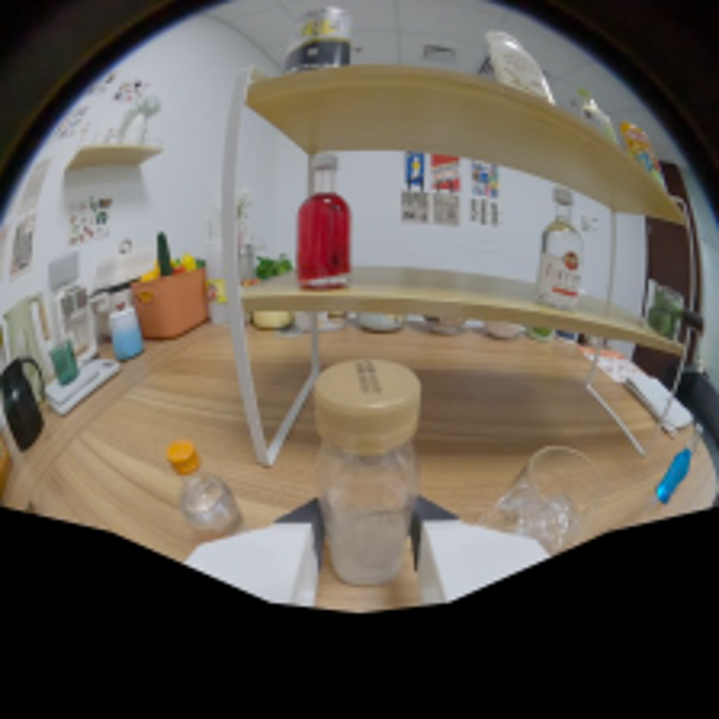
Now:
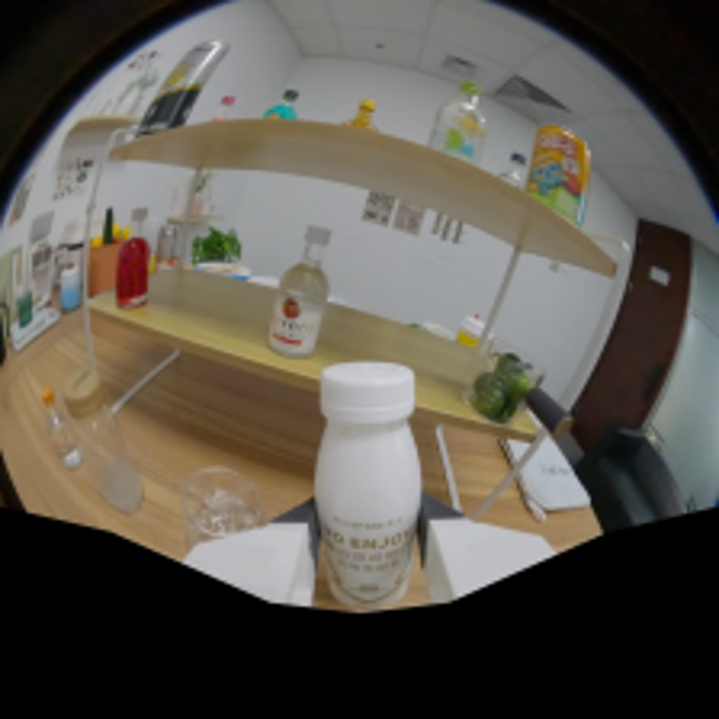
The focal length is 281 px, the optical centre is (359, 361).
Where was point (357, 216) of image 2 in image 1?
[398, 219]
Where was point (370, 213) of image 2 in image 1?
[408, 214]
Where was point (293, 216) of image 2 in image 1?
hidden
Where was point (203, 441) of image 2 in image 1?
[422, 452]
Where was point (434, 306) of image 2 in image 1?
hidden
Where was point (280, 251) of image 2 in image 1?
hidden
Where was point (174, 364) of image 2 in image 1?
hidden
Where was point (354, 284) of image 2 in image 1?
hidden
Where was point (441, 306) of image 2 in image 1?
hidden
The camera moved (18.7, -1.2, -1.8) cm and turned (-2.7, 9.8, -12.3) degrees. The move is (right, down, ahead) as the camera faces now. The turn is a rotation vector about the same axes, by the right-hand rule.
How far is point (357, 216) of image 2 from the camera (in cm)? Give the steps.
Match in image 1: (398, 219)
Lens distortion: too large to triangulate
Depth by eye ≈ 176.2 cm
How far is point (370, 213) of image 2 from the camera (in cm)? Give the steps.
Match in image 1: (408, 214)
Lens distortion: too large to triangulate
Depth by eye ≈ 174.6 cm
